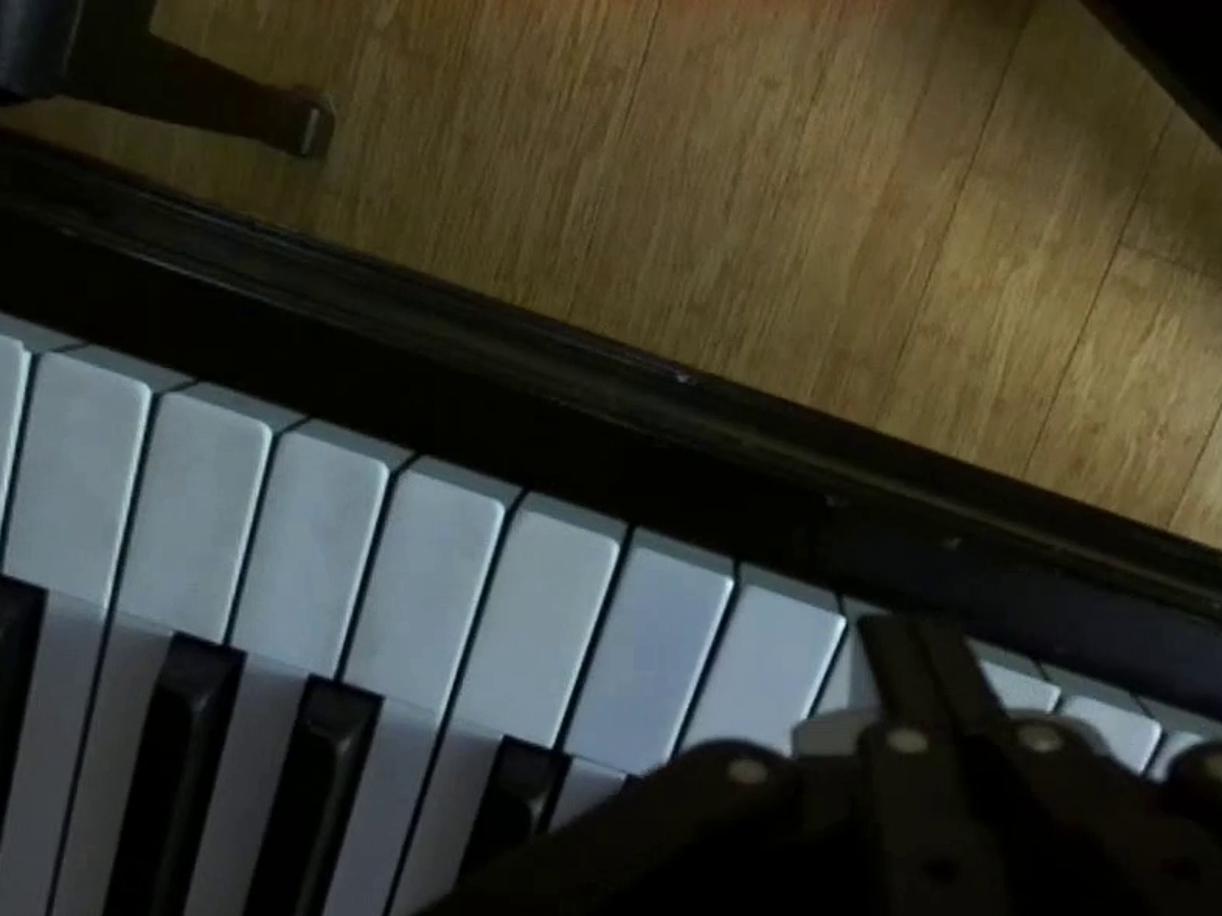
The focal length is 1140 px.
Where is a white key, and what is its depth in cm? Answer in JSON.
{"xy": [562, 545], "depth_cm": 22.6}
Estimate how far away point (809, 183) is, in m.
0.914
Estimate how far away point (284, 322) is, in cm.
23.4
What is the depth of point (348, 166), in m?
0.914
